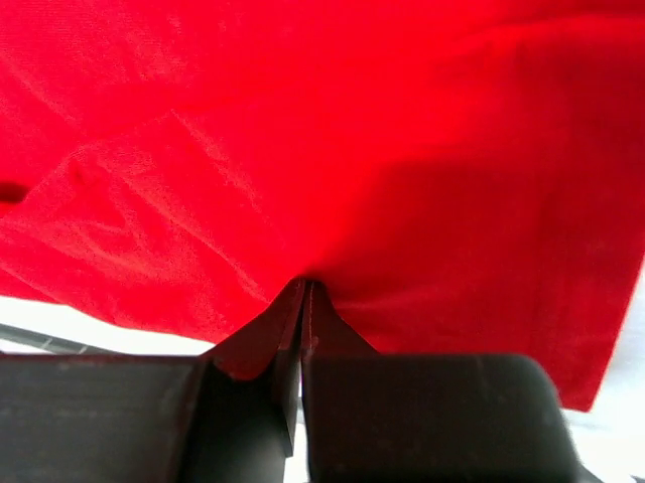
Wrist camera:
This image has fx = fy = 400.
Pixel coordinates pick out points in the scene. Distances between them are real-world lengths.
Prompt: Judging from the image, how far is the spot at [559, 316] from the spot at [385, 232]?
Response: Approximately 0.059 meters

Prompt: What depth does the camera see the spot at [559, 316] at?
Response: Approximately 0.120 meters

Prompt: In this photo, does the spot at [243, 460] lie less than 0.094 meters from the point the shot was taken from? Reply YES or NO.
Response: YES

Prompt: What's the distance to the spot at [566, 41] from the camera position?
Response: Approximately 0.079 meters

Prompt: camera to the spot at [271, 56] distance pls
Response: Approximately 0.103 meters

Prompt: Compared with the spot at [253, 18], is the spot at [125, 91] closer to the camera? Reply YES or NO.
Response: NO

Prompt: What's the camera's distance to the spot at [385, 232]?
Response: Approximately 0.122 meters

